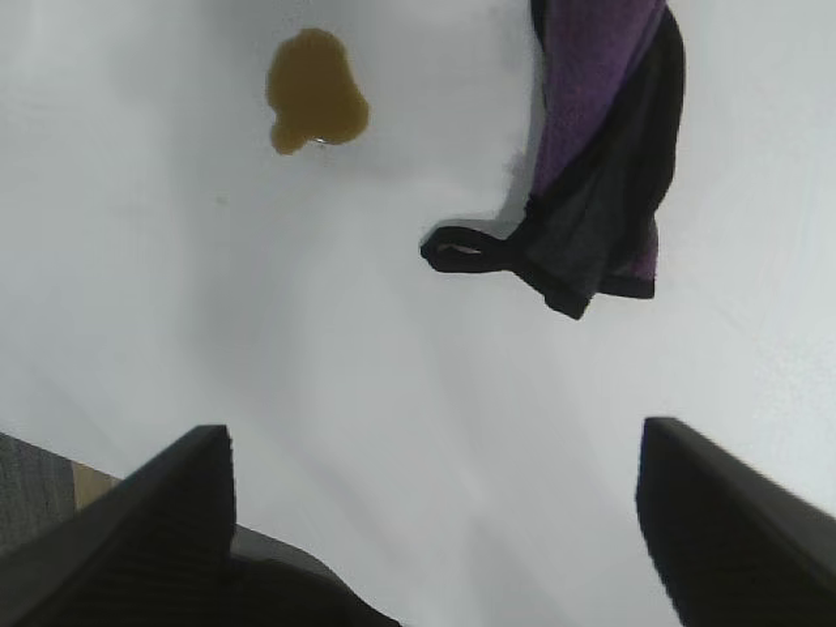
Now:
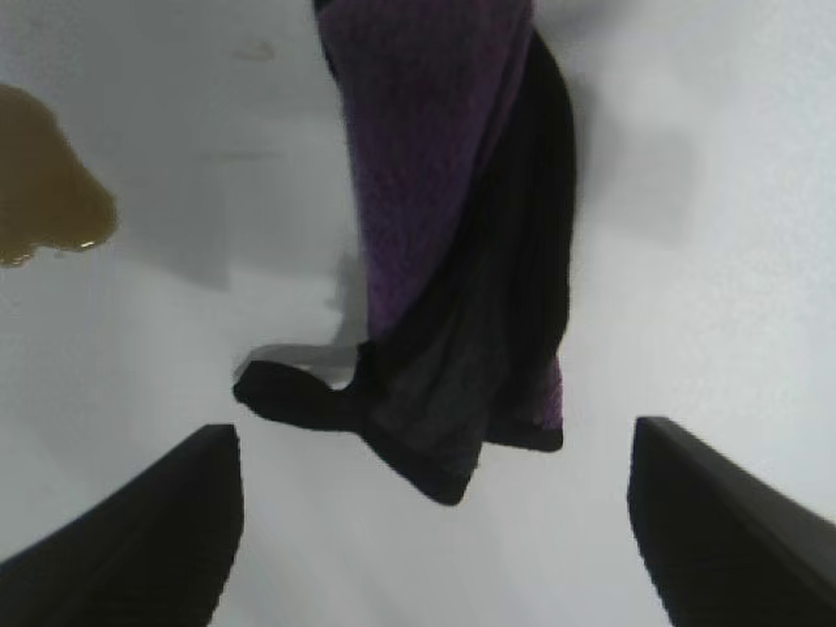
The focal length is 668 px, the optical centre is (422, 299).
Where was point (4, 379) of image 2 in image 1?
[256, 238]
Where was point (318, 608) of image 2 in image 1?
[444, 447]
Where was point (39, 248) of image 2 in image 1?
[309, 142]
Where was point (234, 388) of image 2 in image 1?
[421, 247]
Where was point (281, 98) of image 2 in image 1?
[493, 44]
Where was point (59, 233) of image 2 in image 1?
[326, 129]
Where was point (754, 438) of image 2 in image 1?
[793, 307]
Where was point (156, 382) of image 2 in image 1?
[363, 245]
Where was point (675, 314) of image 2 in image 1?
[742, 206]
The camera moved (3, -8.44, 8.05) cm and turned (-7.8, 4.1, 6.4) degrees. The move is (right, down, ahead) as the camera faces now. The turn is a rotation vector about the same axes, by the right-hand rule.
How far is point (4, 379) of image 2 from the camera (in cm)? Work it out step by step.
In image 1: (256, 238)
Lens distortion: small
Without the rotation = (256, 238) rotated by (7.8, -4.1, -6.4) degrees = (189, 165)
Shift in y = 165 - 379 = -214 px
Pixels from centre = 165 - 299 = -134 px
Depth = (focal length * move down - pixels from centre * move ahead) / shift = (668 * (-8.44) - (-134) * 8.05) / (-214) = (-5637.92 - (-1078.7)) / (-214) = -4559.22 / (-214) = 21.3 cm
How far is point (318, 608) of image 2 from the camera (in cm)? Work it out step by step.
In image 1: (444, 447)
Lens distortion: small
Without the rotation = (444, 447) rotated by (7.8, -4.1, -6.4) degrees = (407, 353)
Shift in y = 353 - 608 = -255 px
Pixels from centre = 353 - 299 = 54 px
Depth = (focal length * move down - pixels from centre * move ahead) / shift = (668 * (-8.44) - 54 * 8.05) / (-255) = (-5637.92 - 434.7) / (-255) = -6072.62 / (-255) = 23.8 cm
